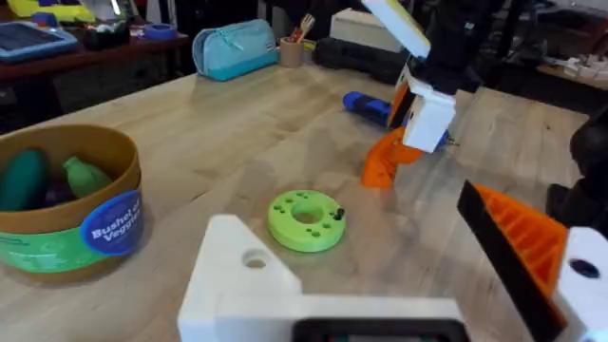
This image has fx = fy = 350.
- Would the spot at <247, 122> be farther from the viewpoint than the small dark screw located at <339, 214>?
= Yes.
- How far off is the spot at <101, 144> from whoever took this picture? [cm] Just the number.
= 35.2
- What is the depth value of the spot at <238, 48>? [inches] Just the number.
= 28.4
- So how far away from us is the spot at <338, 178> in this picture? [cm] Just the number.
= 47.9
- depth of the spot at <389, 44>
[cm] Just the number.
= 81.1
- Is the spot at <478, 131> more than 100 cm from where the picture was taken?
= No.
